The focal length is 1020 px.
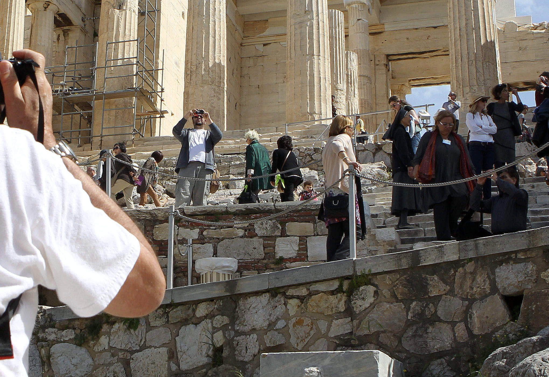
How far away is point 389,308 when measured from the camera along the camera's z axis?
750 centimetres

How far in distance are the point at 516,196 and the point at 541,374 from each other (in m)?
2.69

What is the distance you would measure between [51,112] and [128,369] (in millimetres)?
6104

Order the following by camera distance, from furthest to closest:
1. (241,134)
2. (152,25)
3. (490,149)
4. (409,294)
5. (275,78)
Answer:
(275,78)
(152,25)
(241,134)
(490,149)
(409,294)

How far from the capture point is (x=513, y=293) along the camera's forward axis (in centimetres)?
721

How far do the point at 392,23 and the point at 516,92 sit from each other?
18.9 meters

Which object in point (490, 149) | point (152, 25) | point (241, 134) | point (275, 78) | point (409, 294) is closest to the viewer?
point (409, 294)

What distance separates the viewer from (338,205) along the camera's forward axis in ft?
29.1

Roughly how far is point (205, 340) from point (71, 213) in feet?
19.7

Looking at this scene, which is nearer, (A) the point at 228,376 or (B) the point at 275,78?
(A) the point at 228,376

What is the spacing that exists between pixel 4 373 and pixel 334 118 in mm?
7640

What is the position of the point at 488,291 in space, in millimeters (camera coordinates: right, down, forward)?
(1447, 695, 7261)

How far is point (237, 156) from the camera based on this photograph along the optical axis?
58.0 ft

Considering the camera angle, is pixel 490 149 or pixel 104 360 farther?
pixel 490 149

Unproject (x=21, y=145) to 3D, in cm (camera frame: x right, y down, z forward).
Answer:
(-46, -8, 183)

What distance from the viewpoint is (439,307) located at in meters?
7.37

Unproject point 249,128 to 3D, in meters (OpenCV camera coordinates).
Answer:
(-0.72, -1.74, 29.44)

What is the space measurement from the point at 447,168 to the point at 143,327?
9.77 feet

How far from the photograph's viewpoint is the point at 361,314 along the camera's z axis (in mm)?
7552

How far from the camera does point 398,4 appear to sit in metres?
31.0

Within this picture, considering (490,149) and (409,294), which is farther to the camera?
(490,149)

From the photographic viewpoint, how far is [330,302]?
767cm

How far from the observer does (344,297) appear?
7647 millimetres
